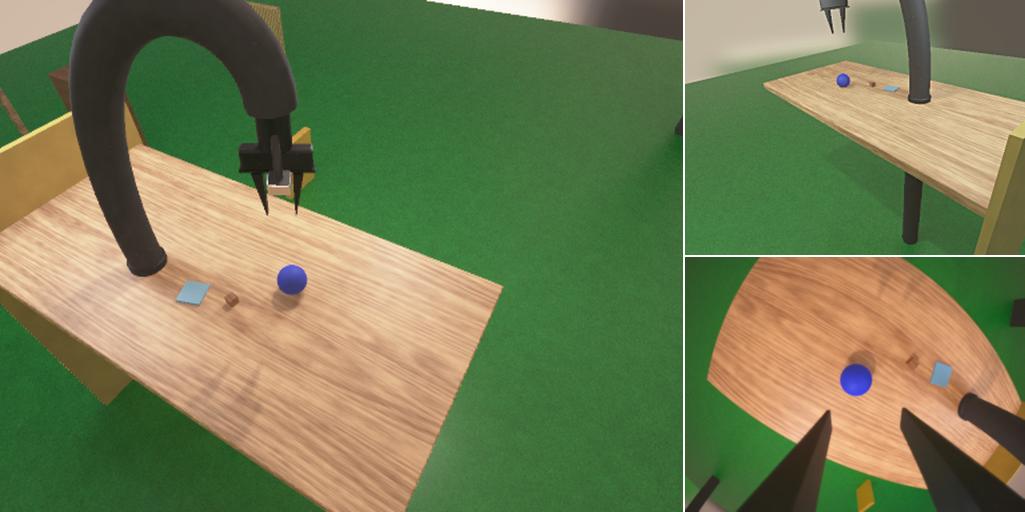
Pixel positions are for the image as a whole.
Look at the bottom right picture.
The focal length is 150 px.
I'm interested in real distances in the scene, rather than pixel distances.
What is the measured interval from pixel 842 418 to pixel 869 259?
1.315 feet

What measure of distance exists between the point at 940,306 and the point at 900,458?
446 millimetres

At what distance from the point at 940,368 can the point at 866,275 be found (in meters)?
0.294

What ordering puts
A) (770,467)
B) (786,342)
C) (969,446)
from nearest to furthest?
1. (786,342)
2. (969,446)
3. (770,467)

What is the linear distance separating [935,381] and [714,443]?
2.473 m

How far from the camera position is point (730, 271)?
0.871 m

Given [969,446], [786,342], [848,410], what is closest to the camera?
[786,342]

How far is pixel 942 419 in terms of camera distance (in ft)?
1.264

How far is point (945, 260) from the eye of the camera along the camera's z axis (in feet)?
3.236

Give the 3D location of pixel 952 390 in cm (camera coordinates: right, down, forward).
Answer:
(27.6, 1.8, 36.6)

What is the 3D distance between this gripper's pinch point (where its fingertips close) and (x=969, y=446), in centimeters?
57.7

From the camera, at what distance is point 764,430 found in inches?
50.57

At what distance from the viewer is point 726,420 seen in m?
1.237

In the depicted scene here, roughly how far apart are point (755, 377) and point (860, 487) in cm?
172.8

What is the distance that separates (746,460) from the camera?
1370mm

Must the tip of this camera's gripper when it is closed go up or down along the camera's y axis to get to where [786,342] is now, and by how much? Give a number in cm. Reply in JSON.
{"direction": "up", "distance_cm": 12.1}

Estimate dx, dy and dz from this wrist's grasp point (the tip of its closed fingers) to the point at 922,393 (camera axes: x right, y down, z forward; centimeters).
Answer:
(16.7, -0.1, 25.8)

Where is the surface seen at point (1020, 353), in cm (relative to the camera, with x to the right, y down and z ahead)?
(256.9, -47.9, 127.4)

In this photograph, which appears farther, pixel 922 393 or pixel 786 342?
pixel 922 393

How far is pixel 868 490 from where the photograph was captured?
1337 mm

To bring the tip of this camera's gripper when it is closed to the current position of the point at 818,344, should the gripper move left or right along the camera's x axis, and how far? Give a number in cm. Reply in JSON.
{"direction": "left", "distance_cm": 8.8}

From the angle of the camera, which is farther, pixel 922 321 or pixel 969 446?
pixel 969 446

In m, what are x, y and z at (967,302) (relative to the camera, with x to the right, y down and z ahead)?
(1.176, -0.857, 1.101)

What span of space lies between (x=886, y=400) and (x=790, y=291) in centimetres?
35.1

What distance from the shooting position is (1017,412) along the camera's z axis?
426 millimetres

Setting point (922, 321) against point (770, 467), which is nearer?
point (922, 321)

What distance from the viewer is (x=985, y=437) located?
429mm
